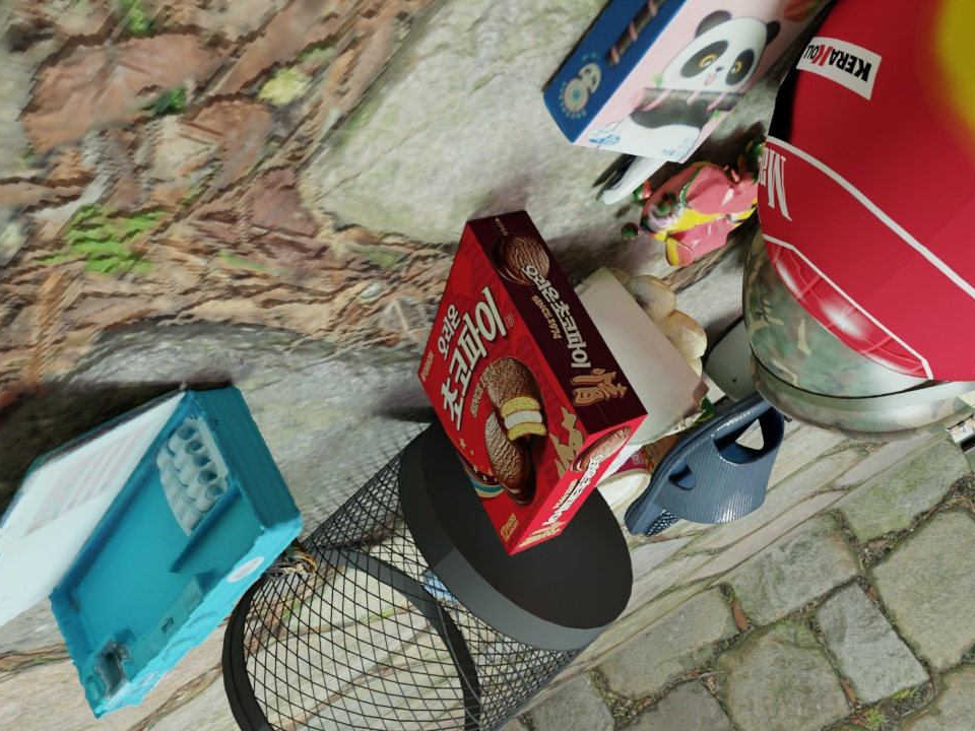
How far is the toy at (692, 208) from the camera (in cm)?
55.4
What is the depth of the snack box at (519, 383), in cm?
52.7
